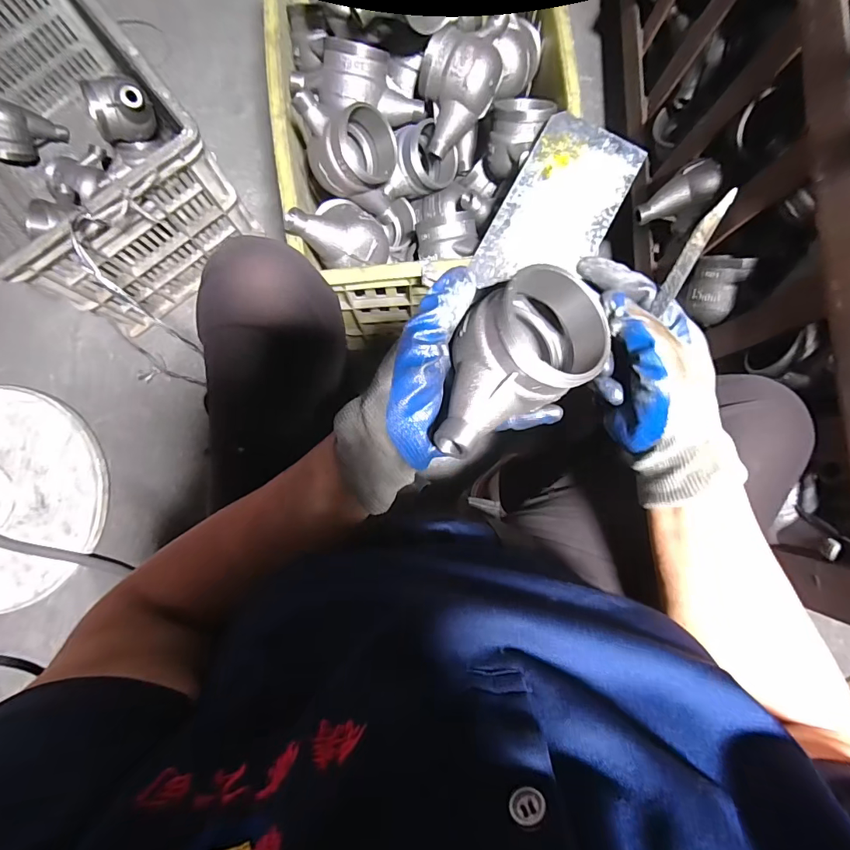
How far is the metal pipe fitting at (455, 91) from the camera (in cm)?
53.5
